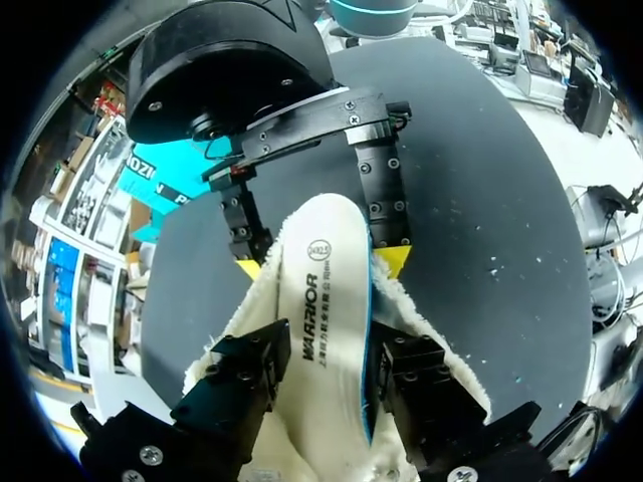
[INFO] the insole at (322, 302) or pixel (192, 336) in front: insole at (322, 302)
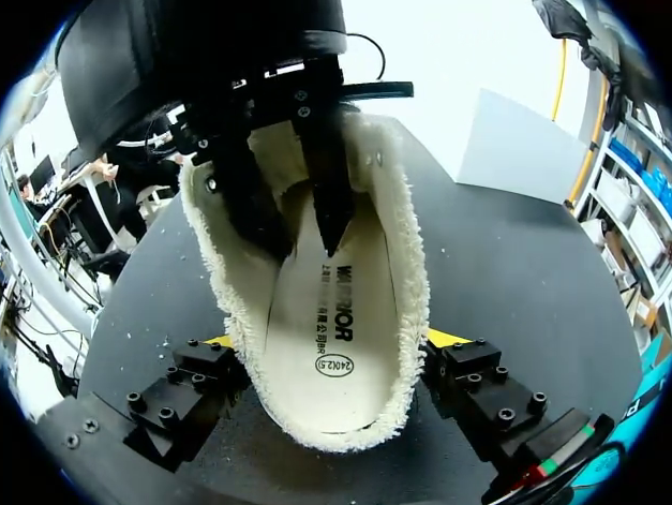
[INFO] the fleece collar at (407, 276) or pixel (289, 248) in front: fleece collar at (407, 276)
